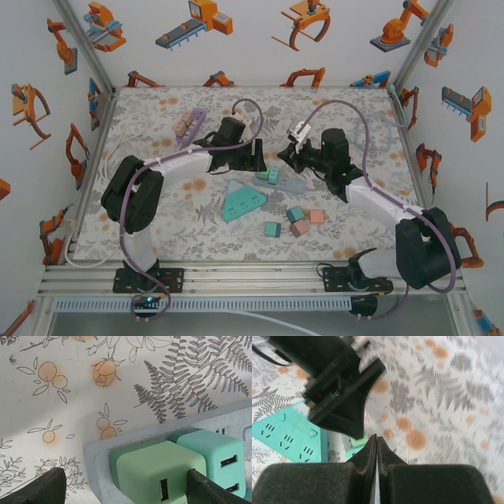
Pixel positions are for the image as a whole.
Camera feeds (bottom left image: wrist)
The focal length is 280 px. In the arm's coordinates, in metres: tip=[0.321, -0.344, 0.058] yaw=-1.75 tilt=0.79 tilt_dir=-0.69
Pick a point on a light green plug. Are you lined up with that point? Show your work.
Light green plug: at (142, 478)
Where the gripper would land, going straight down: (124, 474)
Offset right in the image: about 0.003 m
Offset up in the image: about 0.002 m
Image right, in the arm's axes = (cos(yaw), sin(yaw)) = (cos(-1.75), sin(-1.75)) = (-0.178, -0.984)
Image up, in the arm's axes = (-sin(yaw), cos(yaw)) = (0.984, -0.178)
Move = offset right * image right + offset up * image up = 0.003 * (-0.178, -0.984) + 0.002 * (0.984, -0.178) = (0.001, -0.003) m
Goal = tip + move = (0.321, -0.344) + (0.001, -0.003) = (0.322, -0.347) m
Distance to move = sqrt(0.001^2 + (-0.003)^2) = 0.003 m
Lined up (within 0.02 m)? 0.003 < 0.02, so yes
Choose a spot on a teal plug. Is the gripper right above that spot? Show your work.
Teal plug: at (216, 462)
Where the gripper would land, going straight down: (124, 474)
Offset right in the image: about 0.049 m
Offset up in the image: about 0.005 m
Image right, in the arm's axes = (cos(yaw), sin(yaw)) = (cos(-1.75), sin(-1.75)) = (-0.178, -0.984)
Image up, in the arm's axes = (-sin(yaw), cos(yaw)) = (0.984, -0.178)
Move = offset right * image right + offset up * image up = 0.049 * (-0.178, -0.984) + 0.005 * (0.984, -0.178) = (-0.004, -0.049) m
Goal = tip + move = (0.321, -0.344) + (-0.004, -0.049) = (0.317, -0.393) m
Distance to move = sqrt((-0.004)^2 + (-0.049)^2) = 0.049 m
Lined up (within 0.02 m)? 0.049 >= 0.02, so no
